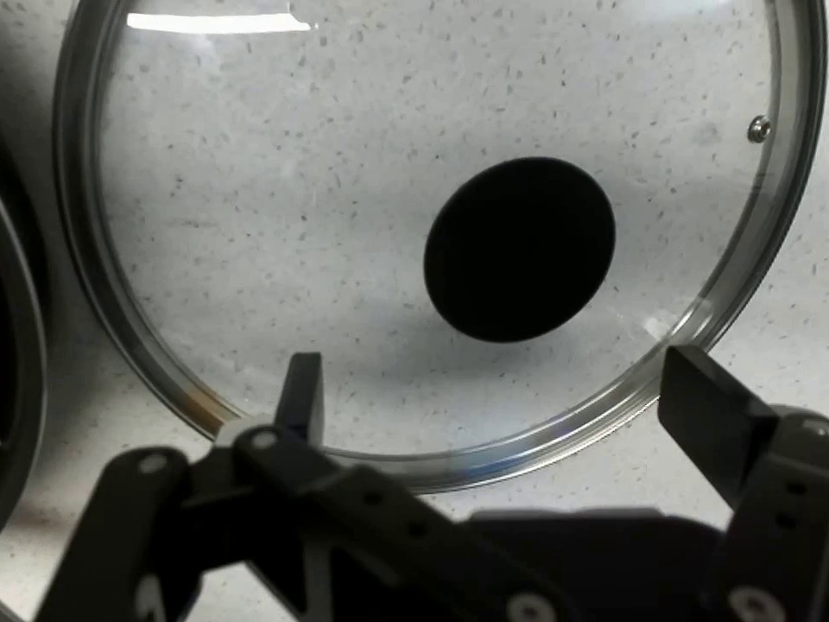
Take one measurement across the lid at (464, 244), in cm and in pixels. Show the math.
True span: about 28.5 cm
Endpoints: (72, 244), (779, 244)
Span in the image = 779 - 72 = 707 px
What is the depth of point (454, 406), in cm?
29.3
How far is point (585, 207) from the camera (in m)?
0.18
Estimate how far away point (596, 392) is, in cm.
30.2
